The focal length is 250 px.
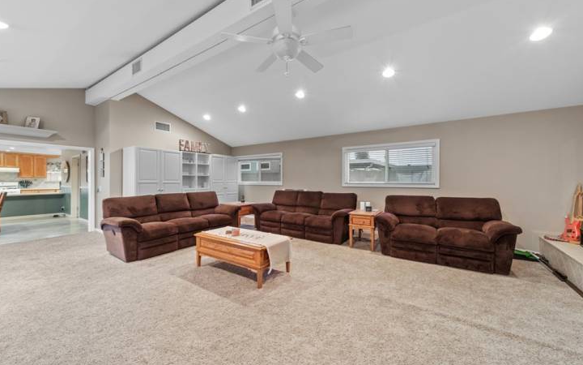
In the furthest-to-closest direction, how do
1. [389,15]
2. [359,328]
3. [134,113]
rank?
[134,113] → [389,15] → [359,328]

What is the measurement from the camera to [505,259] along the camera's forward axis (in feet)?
10.6

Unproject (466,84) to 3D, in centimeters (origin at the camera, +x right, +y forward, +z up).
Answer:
(265, 377, 148)

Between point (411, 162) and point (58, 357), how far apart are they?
5656mm

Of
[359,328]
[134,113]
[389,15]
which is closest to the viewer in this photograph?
[359,328]

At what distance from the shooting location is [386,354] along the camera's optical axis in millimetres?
1803

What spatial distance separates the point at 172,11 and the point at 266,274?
3464mm

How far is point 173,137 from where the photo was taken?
6832 mm

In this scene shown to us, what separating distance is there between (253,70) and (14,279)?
434 centimetres

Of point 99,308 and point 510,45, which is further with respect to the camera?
point 510,45

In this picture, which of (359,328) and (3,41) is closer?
(359,328)

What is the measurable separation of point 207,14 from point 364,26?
6.36 ft

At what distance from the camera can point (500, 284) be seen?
9.76 feet

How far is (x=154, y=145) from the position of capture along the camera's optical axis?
639 centimetres

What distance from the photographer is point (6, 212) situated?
716 centimetres

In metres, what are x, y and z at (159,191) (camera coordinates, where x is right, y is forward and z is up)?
(-3.18, 6.06, -0.22)

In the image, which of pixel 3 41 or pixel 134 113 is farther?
pixel 134 113

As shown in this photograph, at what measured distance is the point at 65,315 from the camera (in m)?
2.30

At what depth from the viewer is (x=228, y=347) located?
1.87 meters

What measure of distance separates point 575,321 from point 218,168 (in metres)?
7.32

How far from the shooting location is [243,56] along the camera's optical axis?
3961 mm

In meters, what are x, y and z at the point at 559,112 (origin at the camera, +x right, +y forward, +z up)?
(4.18, 3.90, 1.10)

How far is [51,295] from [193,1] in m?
3.59
